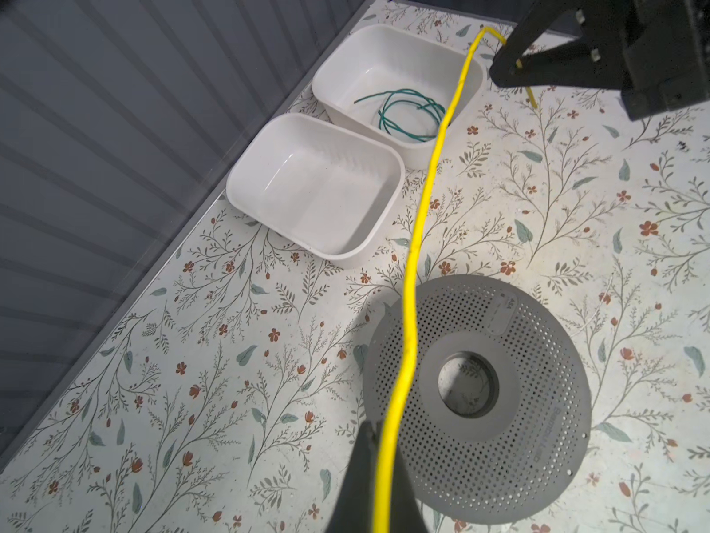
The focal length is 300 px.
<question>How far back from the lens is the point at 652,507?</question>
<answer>25.3 centimeters</answer>
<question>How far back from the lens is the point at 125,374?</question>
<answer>45.6 centimeters</answer>
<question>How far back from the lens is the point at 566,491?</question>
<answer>27.4 centimeters</answer>
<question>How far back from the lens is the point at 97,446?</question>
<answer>42.9 centimeters</answer>
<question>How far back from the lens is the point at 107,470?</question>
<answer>41.3 centimeters</answer>
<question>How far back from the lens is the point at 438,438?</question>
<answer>26.2 centimeters</answer>
